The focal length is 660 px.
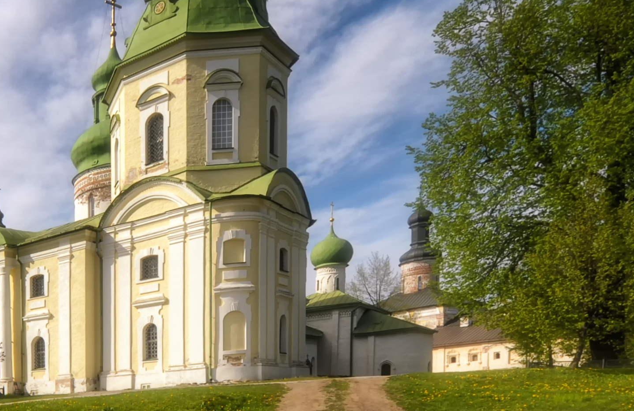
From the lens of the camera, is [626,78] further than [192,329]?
No

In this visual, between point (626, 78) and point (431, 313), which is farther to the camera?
point (431, 313)

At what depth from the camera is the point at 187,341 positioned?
22.8m

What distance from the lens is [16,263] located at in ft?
92.9

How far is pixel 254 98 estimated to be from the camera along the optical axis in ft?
83.0

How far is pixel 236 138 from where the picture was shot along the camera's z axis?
82.5 feet

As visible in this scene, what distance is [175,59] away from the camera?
84.1 ft

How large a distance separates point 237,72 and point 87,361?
12.8 meters

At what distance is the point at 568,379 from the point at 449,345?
105ft

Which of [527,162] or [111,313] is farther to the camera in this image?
[111,313]

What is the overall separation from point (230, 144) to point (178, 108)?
101 inches

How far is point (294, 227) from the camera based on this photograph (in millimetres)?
25272

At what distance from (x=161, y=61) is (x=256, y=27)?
4.11m

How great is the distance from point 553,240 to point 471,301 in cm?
316

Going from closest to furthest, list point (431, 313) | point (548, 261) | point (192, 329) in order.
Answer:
point (548, 261) → point (192, 329) → point (431, 313)

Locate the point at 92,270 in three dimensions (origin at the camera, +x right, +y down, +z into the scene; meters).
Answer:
(-9.16, 2.61, 25.71)

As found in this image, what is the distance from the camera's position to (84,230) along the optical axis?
25.6m

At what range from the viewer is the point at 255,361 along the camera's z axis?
22.3 meters

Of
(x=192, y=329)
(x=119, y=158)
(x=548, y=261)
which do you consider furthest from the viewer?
(x=119, y=158)

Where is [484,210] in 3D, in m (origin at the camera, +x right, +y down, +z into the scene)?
(4.88, 0.17, 20.25)

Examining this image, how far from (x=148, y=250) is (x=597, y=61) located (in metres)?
16.3

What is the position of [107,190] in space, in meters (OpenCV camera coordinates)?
(-11.98, -0.87, 36.18)

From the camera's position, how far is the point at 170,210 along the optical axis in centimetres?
2393
